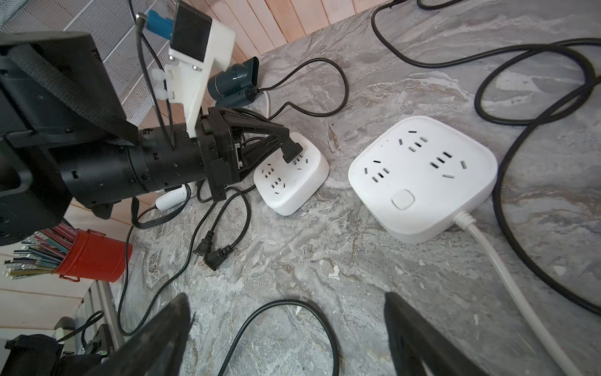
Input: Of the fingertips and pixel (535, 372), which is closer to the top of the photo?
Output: the fingertips
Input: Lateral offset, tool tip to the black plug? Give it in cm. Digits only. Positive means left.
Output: -0.3
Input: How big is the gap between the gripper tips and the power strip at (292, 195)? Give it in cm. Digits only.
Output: 17.2
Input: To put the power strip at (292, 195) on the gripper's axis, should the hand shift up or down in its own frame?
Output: down
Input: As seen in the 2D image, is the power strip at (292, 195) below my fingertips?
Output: no
